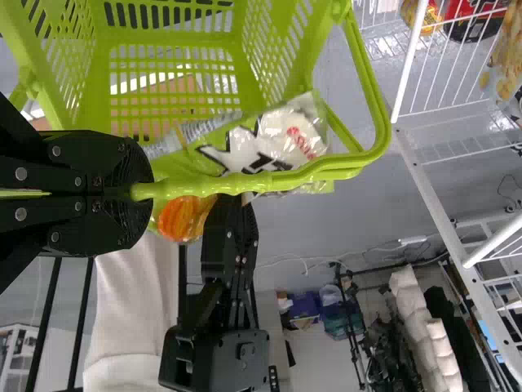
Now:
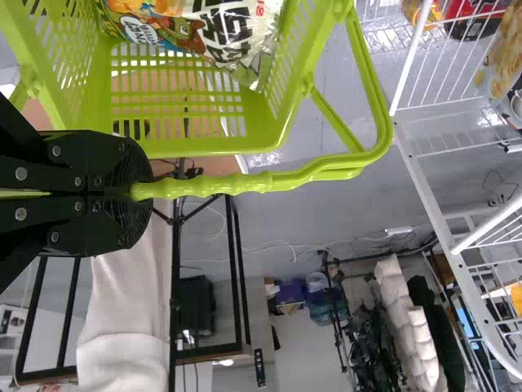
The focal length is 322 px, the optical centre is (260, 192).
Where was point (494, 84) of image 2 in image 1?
[500, 85]
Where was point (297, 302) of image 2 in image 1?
[311, 316]
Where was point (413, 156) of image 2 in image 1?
[417, 164]
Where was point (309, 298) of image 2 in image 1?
[323, 312]
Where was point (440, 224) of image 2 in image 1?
[448, 235]
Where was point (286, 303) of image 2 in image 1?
[300, 317]
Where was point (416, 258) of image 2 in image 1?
[432, 268]
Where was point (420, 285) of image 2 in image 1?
[438, 296]
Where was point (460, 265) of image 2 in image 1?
[474, 280]
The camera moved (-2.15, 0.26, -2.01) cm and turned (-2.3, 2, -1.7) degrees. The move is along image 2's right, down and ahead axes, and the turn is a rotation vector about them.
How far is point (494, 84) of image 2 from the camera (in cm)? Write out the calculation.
Same point in image 1: (500, 85)
Lens distortion: small
With the camera's turn undone = (500, 85) rotated by (2.3, -2, 1.7) degrees = (489, 80)
Parallax in x = 489 − 494 = -5 px, too small to triangulate
Depth ≈ 48.6 cm
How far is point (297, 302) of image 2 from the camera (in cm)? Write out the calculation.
Same point in image 1: (311, 316)
Lens distortion: small
With the camera's turn undone = (311, 316) rotated by (2.3, -2, 1.7) degrees = (295, 302)
Parallax in x = 295 − 297 = -2 px, too small to triangulate
Depth ≈ 361.4 cm
